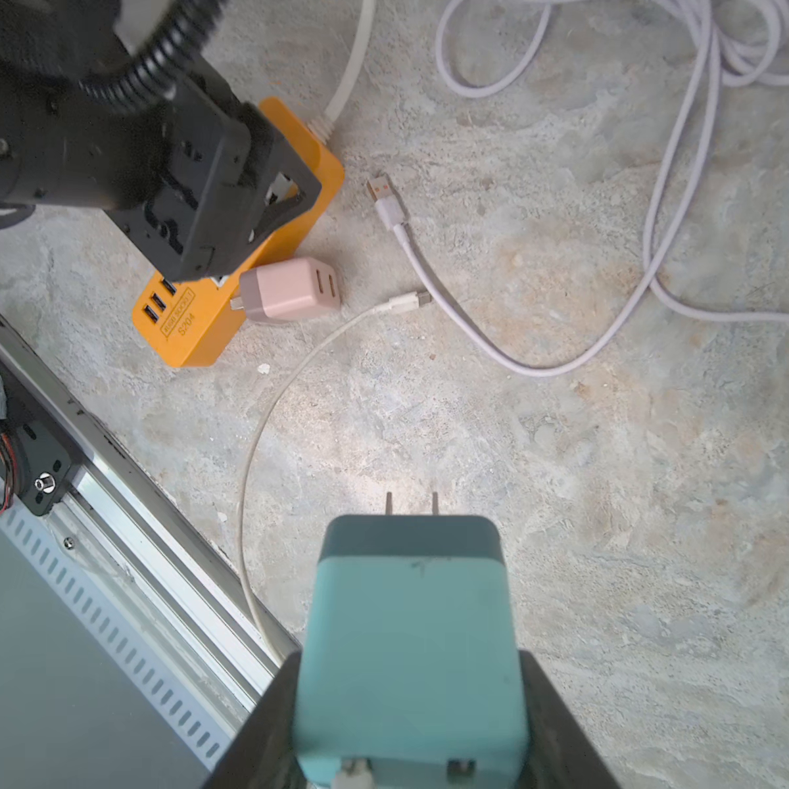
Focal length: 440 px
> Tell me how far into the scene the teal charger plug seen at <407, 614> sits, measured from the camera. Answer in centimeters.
8.1 centimeters
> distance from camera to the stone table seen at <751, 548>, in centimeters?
24.2 centimeters
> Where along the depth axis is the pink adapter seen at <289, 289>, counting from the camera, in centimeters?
25.3 centimeters
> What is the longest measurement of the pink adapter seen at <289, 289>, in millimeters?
62 millimeters
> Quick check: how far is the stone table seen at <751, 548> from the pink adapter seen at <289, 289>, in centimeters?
29.0 centimeters
